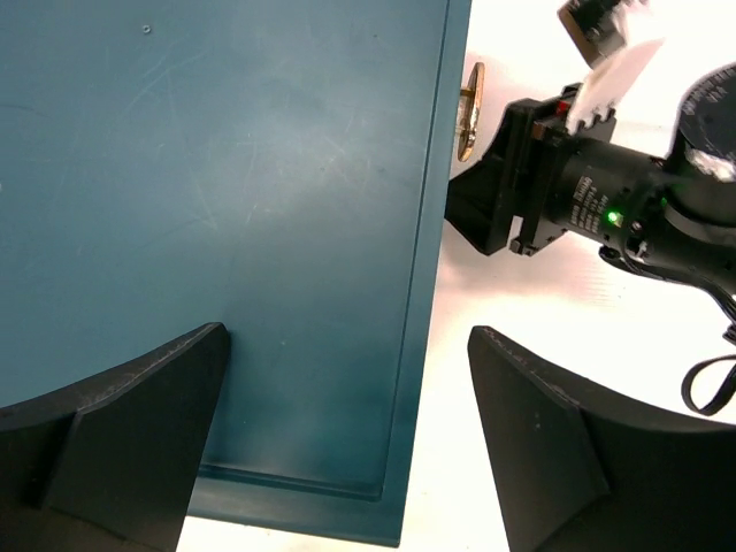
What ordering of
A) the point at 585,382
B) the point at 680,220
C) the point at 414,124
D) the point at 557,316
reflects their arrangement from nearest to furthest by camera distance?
the point at 585,382
the point at 414,124
the point at 680,220
the point at 557,316

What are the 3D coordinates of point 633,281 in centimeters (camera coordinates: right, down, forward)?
(22.8, -0.3, 37.6)

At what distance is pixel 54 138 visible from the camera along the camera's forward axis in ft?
0.502

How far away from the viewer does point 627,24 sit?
21.6 cm

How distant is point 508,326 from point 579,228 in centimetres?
13.1

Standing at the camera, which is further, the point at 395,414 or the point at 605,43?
the point at 605,43

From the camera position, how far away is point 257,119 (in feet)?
0.494

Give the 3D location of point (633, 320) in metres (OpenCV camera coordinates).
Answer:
(0.227, 0.030, 0.374)

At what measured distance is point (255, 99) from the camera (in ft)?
0.495

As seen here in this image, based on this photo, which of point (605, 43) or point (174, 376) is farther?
point (605, 43)

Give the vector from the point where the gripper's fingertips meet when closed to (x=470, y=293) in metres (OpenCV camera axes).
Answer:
(0.096, -0.009, 0.228)

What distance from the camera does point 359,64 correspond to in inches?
6.30

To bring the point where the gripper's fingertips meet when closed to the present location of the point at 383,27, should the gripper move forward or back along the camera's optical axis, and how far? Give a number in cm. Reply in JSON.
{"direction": "forward", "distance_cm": 1.9}

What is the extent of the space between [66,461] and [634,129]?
1.485ft

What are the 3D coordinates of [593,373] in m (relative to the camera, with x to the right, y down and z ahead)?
(0.192, 0.074, 0.371)

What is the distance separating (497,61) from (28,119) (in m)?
0.360

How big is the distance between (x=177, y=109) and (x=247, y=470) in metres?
0.122

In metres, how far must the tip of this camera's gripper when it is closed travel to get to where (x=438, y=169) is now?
0.066

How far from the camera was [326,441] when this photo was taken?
0.142m

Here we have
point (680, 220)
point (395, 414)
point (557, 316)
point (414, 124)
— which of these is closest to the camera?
point (395, 414)

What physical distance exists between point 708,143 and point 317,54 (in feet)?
0.496

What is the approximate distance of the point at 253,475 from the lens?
14.2 cm

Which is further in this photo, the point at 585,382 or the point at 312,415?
the point at 312,415

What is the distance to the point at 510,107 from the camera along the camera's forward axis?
0.837ft

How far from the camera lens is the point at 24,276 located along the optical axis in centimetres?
15.0

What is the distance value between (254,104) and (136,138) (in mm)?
42

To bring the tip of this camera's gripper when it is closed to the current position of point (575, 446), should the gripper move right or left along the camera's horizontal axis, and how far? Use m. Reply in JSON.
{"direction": "right", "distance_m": 0.043}
